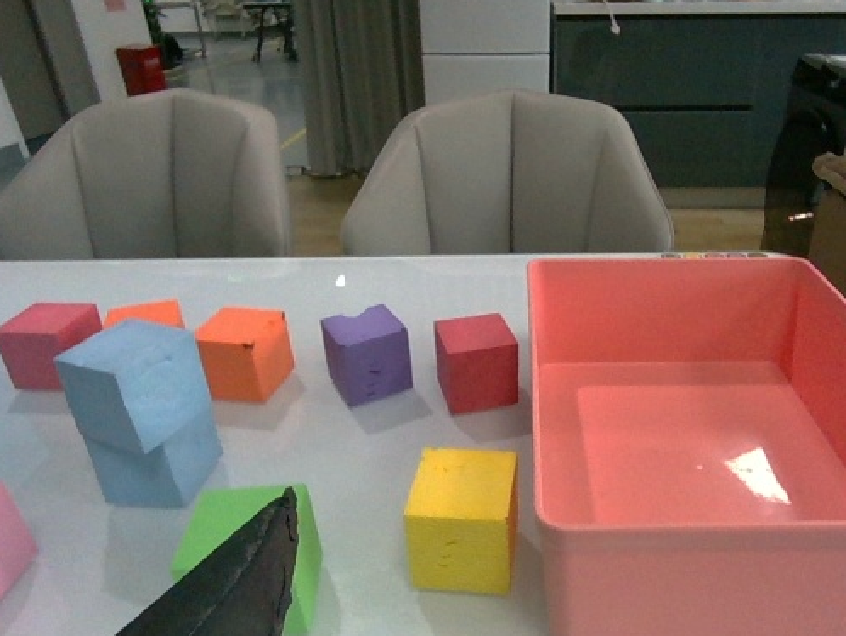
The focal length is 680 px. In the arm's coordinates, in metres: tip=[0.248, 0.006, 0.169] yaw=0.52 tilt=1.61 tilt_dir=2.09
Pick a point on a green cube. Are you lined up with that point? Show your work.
Green cube: pixel (219, 511)
Going straight down, the gripper lands: below the image
Error right in the image ~ -0.169 m
Error up in the image ~ 0.218 m
Image right, in the arm's axes = (cos(yaw), sin(yaw)) = (cos(0.52), sin(0.52)) = (0.868, 0.497)
Image up, in the arm's axes = (-sin(yaw), cos(yaw)) = (-0.497, 0.868)
Move = error right * image right + error up * image up = -0.169 * (0.868, 0.497) + 0.218 * (-0.497, 0.868) = (-0.255, 0.105) m
New position = tip + move = (0.248, 0.006) + (-0.255, 0.105) = (-0.007, 0.111) m
Distance to move = sqrt((-0.255)**2 + 0.105**2) = 0.276 m
Lined up (within 0.02 m)? 0.276 >= 0.02, so no
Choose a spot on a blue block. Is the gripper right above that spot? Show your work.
Blue block: pixel (133, 383)
Going straight down, the gripper lands: below the image
Error right in the image ~ -0.237 m
Error up in the image ~ 0.282 m
Image right, in the arm's axes = (cos(yaw), sin(yaw)) = (cos(0.52), sin(0.52)) = (0.868, 0.497)
Image up, in the arm's axes = (-sin(yaw), cos(yaw)) = (-0.497, 0.868)
Move = error right * image right + error up * image up = -0.237 * (0.868, 0.497) + 0.282 * (-0.497, 0.868) = (-0.346, 0.127) m
New position = tip + move = (0.248, 0.006) + (-0.346, 0.127) = (-0.098, 0.133) m
Distance to move = sqrt((-0.346)**2 + 0.127**2) = 0.369 m
Lined up (within 0.02 m)? 0.369 >= 0.02, so no
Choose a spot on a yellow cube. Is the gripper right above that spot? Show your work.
Yellow cube: pixel (462, 502)
Going straight down, the gripper lands: below the image
Error right in the image ~ -0.033 m
Error up in the image ~ 0.226 m
Image right, in the arm's axes = (cos(yaw), sin(yaw)) = (cos(0.52), sin(0.52)) = (0.868, 0.497)
Image up, in the arm's axes = (-sin(yaw), cos(yaw)) = (-0.497, 0.868)
Move = error right * image right + error up * image up = -0.033 * (0.868, 0.497) + 0.226 * (-0.497, 0.868) = (-0.141, 0.180) m
New position = tip + move = (0.248, 0.006) + (-0.141, 0.180) = (0.107, 0.186) m
Distance to move = sqrt((-0.141)**2 + 0.180**2) = 0.229 m
Lined up (within 0.02 m)? 0.229 >= 0.02, so no
